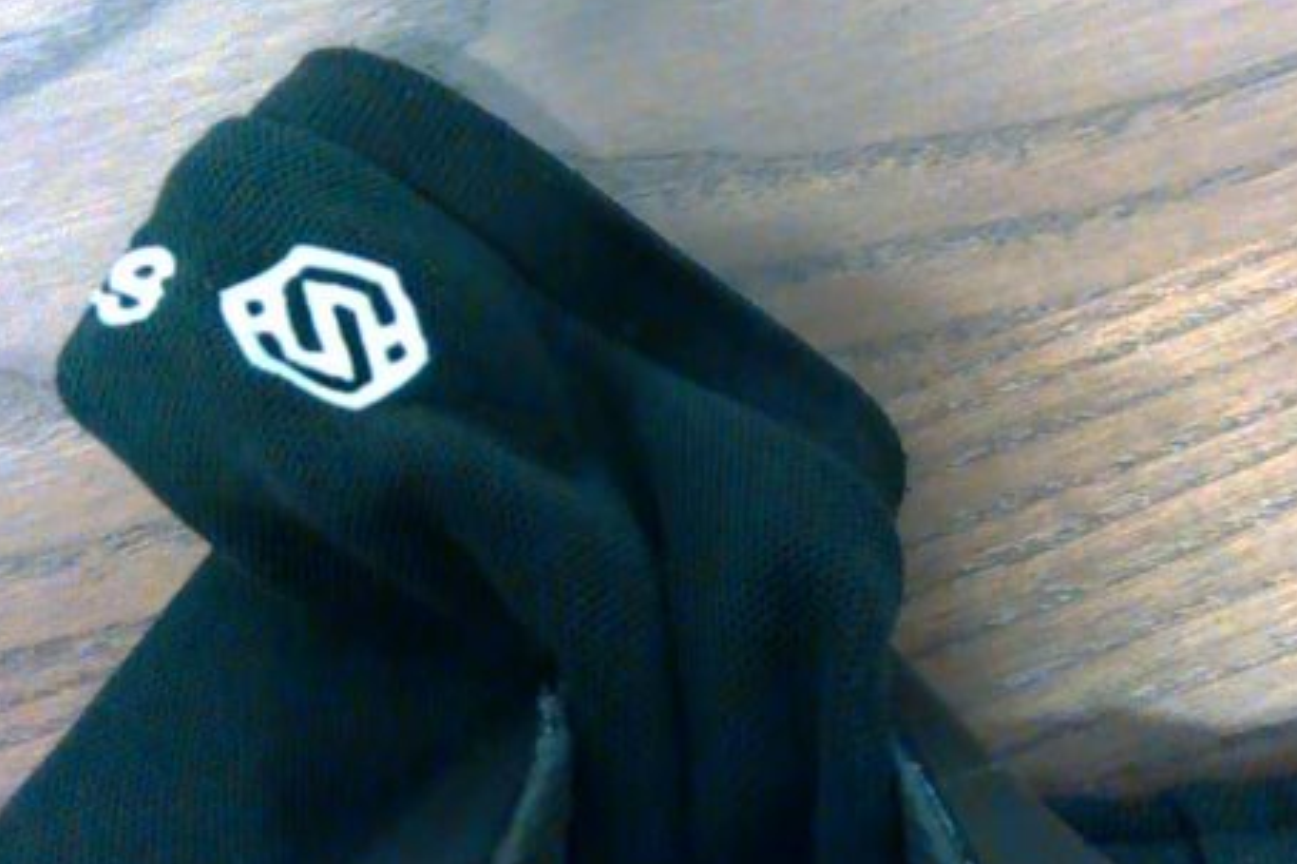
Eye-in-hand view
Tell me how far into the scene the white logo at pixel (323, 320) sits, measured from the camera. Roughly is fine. About 0.10m
